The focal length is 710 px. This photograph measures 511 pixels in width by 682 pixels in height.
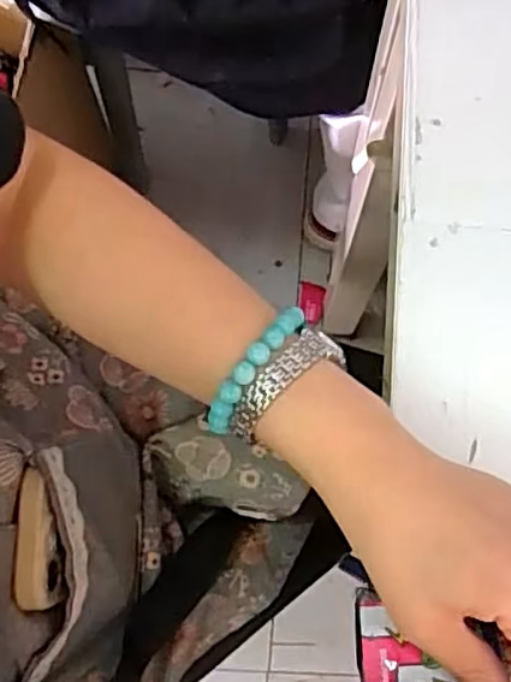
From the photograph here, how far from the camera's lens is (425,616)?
26.7 cm

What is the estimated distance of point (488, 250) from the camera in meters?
0.355

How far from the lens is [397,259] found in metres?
0.356

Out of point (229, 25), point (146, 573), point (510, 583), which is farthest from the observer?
point (229, 25)

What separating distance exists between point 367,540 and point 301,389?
0.065 metres

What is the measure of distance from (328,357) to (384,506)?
0.072m

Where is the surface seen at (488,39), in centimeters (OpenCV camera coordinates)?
(13.0, -16.7, 38.0)

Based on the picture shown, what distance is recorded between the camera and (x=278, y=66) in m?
0.683

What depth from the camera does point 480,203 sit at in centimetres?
36.0

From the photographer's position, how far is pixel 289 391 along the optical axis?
0.948 ft

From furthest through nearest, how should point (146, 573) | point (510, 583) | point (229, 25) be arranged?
point (229, 25), point (146, 573), point (510, 583)

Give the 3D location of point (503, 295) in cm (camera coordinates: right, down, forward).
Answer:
(12.7, -2.3, 34.8)

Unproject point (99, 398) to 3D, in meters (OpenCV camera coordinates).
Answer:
(-0.097, 0.036, 0.464)

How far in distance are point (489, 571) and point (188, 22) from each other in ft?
1.790

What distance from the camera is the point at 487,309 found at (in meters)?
0.345

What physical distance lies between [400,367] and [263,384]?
0.278ft

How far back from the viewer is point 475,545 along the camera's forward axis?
249 millimetres

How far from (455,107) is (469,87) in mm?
15

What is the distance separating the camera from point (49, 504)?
37.8 centimetres

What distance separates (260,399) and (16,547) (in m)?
0.164

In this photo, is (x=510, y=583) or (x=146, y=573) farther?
(x=146, y=573)

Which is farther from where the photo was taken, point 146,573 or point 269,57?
point 269,57
